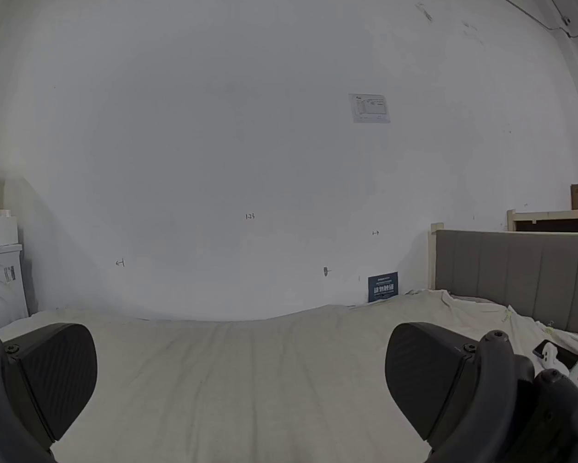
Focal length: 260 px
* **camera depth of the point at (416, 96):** 1.278 meters
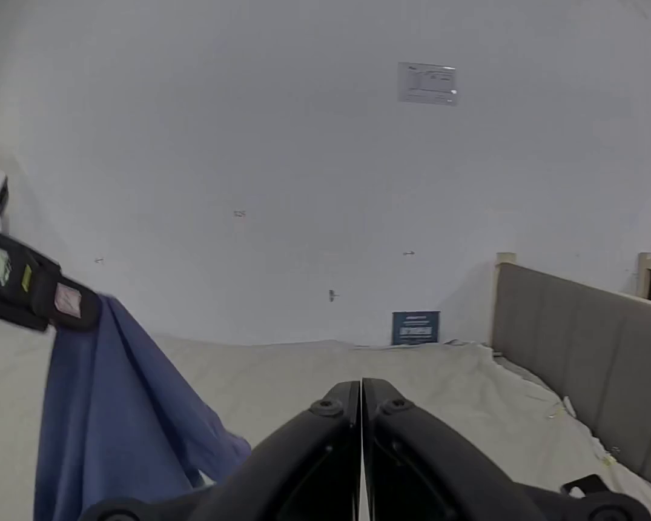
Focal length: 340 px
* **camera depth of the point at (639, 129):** 1.055 meters
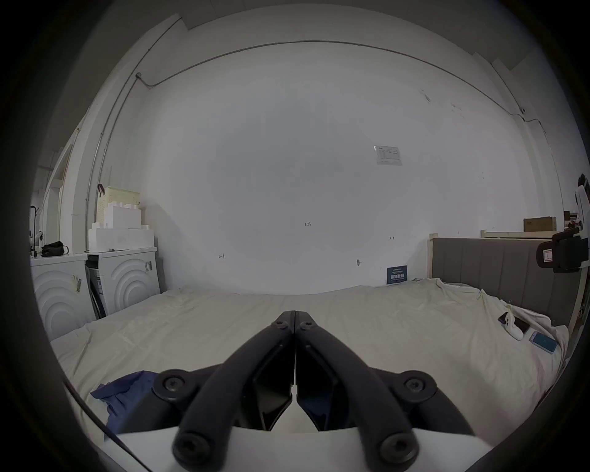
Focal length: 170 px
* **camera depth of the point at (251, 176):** 1.192 meters
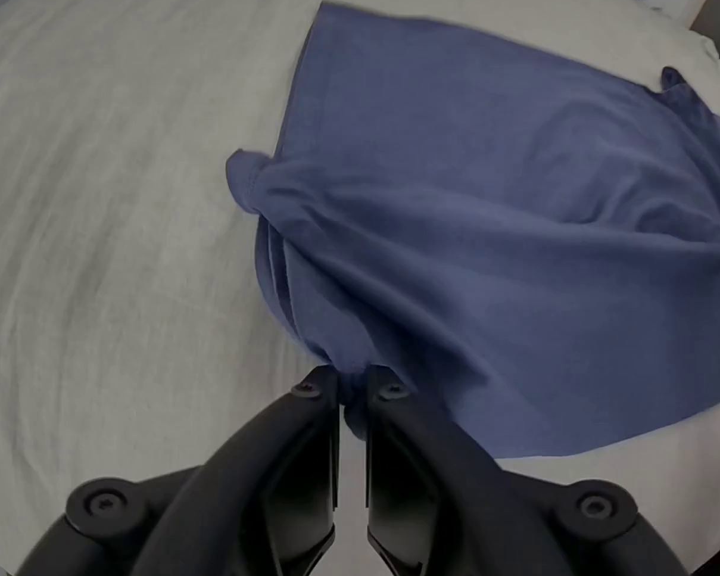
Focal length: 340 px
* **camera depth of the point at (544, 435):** 0.152 meters
